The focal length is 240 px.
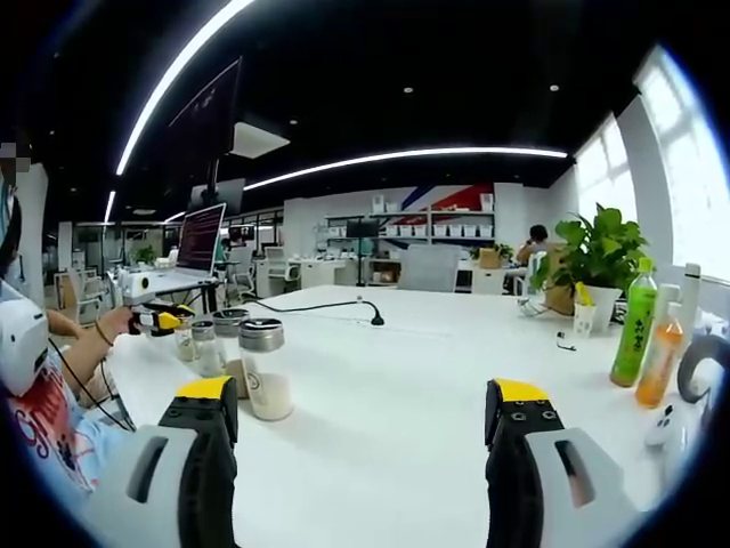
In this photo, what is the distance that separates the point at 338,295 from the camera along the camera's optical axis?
1.090 metres

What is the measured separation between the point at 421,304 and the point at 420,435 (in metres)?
0.711

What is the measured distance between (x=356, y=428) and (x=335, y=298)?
79.1 centimetres

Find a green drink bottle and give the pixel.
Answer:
(632, 324)

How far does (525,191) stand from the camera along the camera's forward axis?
4095 mm

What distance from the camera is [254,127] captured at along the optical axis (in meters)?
2.385

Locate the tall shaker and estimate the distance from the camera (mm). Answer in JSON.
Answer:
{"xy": [264, 368], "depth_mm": 230}

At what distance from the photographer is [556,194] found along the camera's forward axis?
350.8 cm

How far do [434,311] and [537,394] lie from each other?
0.735m

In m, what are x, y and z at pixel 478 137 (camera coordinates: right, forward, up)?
(1.768, 2.955, 2.080)

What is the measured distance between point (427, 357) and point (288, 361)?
26.3cm

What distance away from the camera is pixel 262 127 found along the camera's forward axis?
2498 millimetres

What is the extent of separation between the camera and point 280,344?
0.241 metres

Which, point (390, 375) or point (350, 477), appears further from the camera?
point (390, 375)

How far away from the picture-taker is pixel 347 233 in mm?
4157

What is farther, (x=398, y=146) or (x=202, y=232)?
(x=398, y=146)

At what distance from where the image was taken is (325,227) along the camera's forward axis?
5.604 metres

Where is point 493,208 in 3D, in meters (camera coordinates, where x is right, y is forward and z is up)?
(2.717, 4.374, 1.358)

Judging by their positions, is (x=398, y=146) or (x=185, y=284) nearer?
(x=185, y=284)
